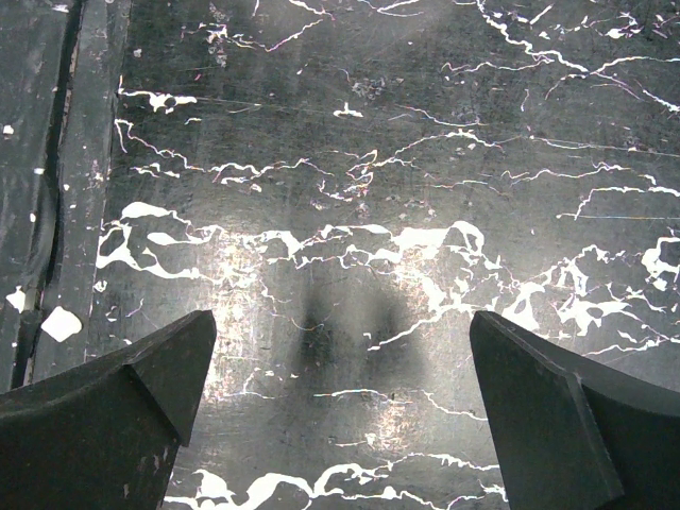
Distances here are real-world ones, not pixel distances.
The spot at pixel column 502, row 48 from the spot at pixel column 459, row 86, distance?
34 mm
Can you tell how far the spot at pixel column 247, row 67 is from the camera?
266 mm
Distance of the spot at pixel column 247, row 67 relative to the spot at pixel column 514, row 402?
232 mm
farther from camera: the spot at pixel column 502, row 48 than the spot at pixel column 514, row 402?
Yes
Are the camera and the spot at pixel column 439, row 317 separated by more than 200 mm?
Yes
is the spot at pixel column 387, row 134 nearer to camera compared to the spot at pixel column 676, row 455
No
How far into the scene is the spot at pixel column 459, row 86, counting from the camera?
265 mm
